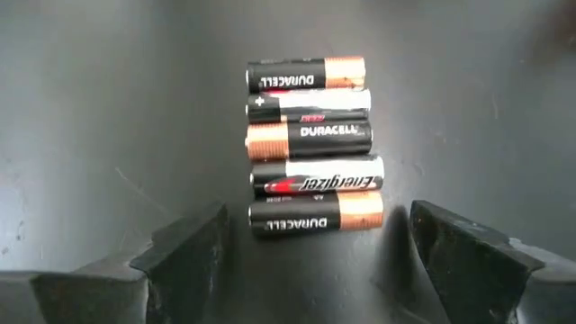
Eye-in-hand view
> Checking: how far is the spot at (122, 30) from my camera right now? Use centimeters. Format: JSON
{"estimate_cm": 14.3}
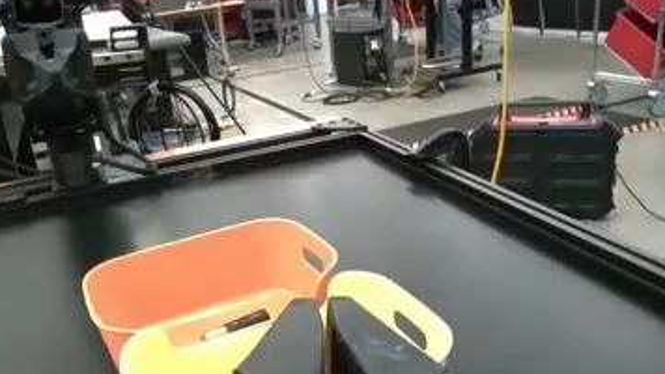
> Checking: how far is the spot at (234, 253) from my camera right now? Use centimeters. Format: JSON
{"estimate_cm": 43.1}
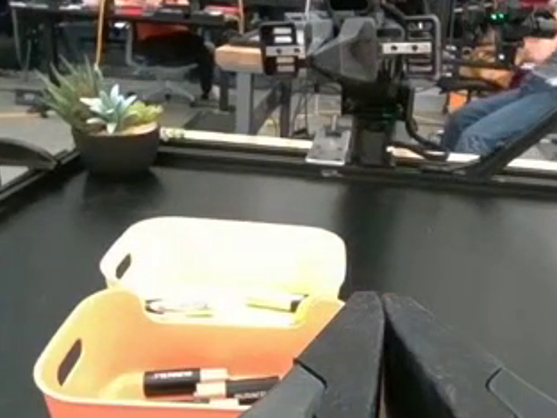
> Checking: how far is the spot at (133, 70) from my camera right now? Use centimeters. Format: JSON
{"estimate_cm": 366.3}
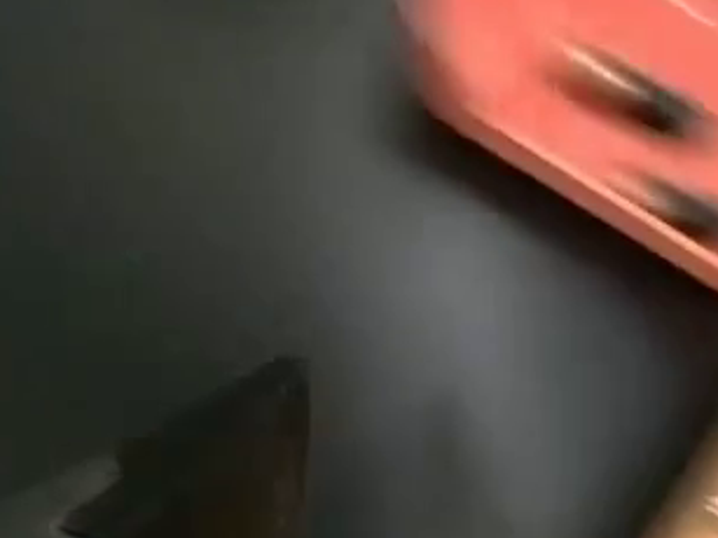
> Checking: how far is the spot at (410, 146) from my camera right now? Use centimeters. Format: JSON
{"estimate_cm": 23.5}
